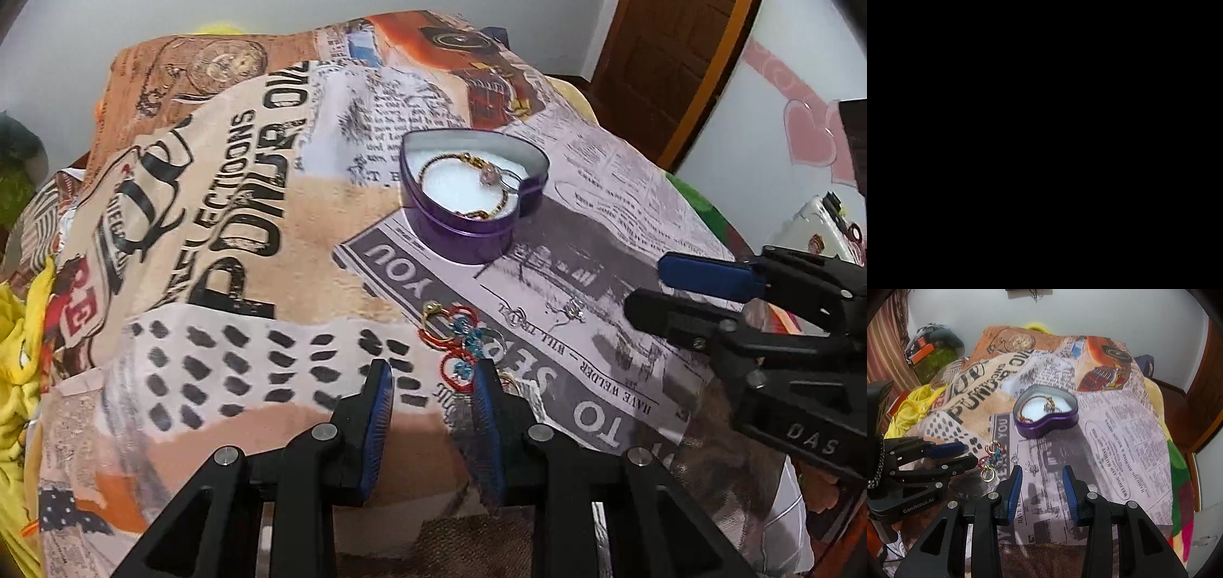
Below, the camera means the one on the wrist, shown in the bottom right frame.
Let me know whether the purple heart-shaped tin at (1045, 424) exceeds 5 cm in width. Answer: Yes.
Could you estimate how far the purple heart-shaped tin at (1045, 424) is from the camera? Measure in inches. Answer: 7.7 in.
